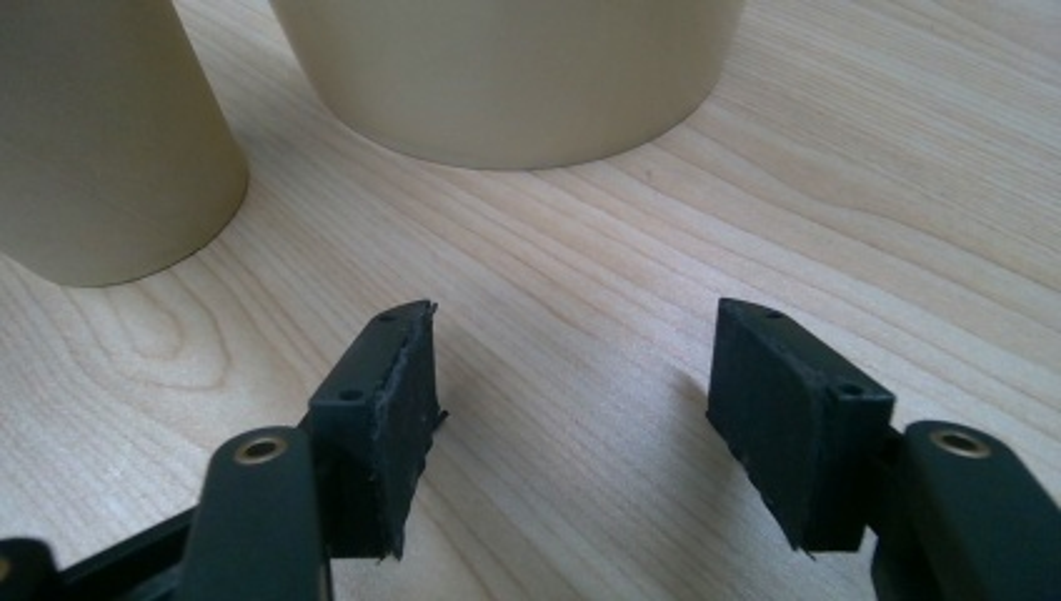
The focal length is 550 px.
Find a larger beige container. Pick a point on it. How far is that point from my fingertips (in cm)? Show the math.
Where the fingertips would meet: at (572, 331), depth: about 11.2 cm
Larger beige container: at (506, 83), depth: about 12.1 cm
Forward = object depth - fingertip depth = 12.1 - 11.2 = 0.9 cm
Right of the fingertips: about -1.4 cm
Down from the fingertips: about -5.5 cm
Straight-line distance = sqrt(forward^2 + right^2 + down^2) = sqrt(0.9^2 + (-1.4)^2 + (-5.5)^2) = 5.7 cm
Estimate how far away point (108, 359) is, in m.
0.113
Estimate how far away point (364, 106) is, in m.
0.139
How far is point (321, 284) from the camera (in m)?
0.124
